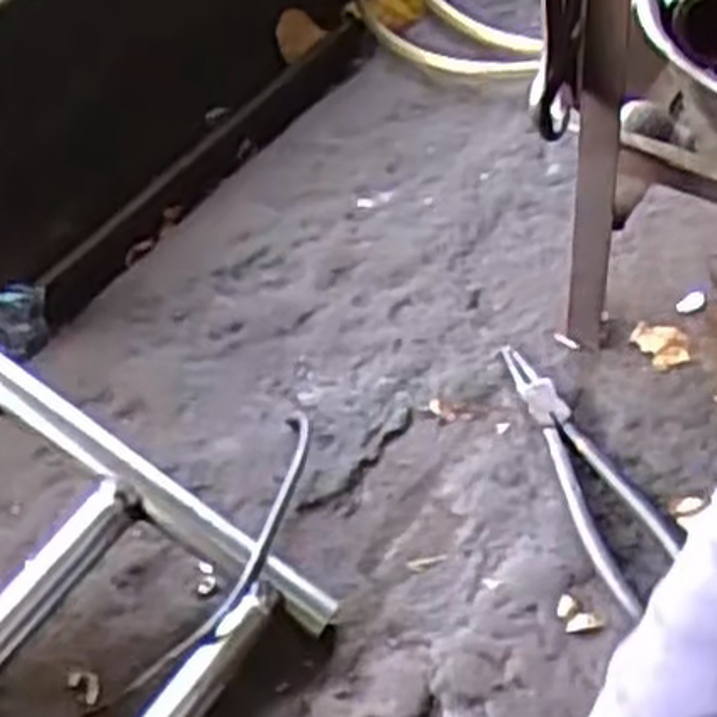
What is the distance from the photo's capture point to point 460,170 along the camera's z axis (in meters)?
0.912

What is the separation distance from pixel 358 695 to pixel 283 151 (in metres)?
0.467

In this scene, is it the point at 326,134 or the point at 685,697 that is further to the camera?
the point at 326,134

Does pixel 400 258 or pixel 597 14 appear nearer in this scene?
pixel 597 14

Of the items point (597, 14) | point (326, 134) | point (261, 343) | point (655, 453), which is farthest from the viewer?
point (326, 134)

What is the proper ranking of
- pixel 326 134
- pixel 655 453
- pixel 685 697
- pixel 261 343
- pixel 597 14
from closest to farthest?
pixel 685 697 → pixel 597 14 → pixel 655 453 → pixel 261 343 → pixel 326 134

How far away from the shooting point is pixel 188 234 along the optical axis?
0.906 meters

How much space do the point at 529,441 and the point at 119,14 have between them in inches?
19.87

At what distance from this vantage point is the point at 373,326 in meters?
0.819

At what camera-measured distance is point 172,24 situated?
101.6 cm

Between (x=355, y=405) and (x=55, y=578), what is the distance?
21.9 centimetres

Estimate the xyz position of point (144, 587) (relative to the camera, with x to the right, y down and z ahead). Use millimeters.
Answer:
(-123, 132, 695)

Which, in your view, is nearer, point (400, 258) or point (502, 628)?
point (502, 628)

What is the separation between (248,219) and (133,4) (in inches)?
9.05

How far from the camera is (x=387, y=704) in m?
0.632

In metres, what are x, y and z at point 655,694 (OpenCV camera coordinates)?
(0.071, 0.080, 0.281)

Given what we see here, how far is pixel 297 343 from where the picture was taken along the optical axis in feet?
2.667

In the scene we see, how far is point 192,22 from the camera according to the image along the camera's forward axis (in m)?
1.027

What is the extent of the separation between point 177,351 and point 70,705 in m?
0.254

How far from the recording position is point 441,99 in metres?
0.987

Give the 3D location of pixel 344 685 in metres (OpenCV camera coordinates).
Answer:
(-0.007, 0.176, 0.642)

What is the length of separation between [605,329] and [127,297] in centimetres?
34.0

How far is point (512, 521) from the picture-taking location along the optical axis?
0.703m
